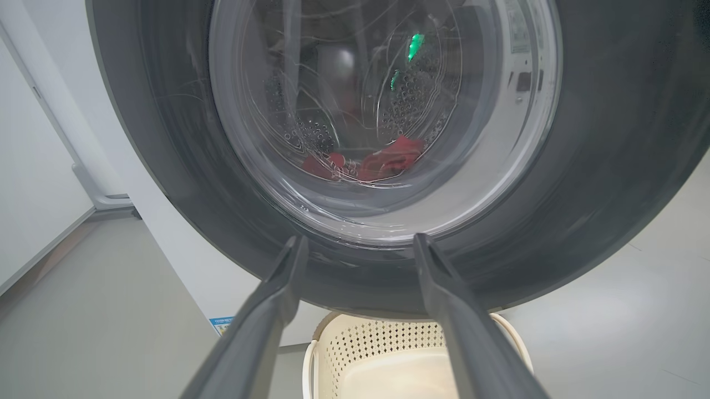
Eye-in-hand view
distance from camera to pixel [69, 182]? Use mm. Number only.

824

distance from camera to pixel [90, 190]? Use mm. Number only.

883

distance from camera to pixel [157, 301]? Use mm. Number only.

638

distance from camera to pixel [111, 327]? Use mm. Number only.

581

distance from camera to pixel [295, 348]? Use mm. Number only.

481

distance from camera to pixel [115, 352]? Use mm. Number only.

535

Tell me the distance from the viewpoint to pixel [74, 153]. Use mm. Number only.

824

